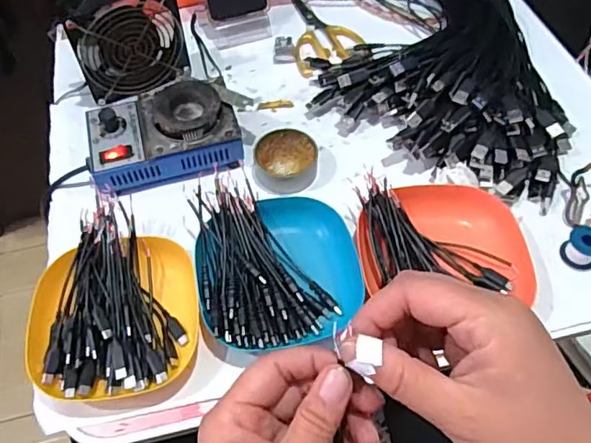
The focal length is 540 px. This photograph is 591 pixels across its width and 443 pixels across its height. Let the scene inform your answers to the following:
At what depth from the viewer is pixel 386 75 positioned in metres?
0.56

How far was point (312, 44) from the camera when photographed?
0.65 m

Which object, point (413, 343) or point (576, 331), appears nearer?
point (413, 343)

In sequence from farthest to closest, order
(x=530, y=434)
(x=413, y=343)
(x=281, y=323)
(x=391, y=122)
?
(x=391, y=122) > (x=281, y=323) > (x=413, y=343) > (x=530, y=434)

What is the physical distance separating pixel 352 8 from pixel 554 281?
0.41 metres

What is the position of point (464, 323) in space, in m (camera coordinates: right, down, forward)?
(0.074, 0.045, 0.245)

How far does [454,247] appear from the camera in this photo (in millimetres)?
494

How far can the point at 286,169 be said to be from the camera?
1.812 feet

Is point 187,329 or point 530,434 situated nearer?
point 530,434

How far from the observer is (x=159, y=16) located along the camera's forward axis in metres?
0.58

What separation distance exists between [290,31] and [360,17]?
0.09 metres

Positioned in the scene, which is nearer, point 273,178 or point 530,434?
point 530,434

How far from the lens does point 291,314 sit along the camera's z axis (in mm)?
449

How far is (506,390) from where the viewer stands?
0.774ft

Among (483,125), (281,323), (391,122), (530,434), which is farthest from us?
(391,122)

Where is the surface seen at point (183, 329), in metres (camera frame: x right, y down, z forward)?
(-0.096, 0.091, 0.455)

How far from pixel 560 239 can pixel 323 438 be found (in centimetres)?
34.2

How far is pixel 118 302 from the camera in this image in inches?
17.63

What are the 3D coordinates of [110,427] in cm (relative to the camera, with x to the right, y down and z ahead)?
(-14.5, 16.0, 41.7)

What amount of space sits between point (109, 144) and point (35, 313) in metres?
0.18

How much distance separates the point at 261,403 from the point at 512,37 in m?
0.50

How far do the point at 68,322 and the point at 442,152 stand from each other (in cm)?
37.8

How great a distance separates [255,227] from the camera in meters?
0.48
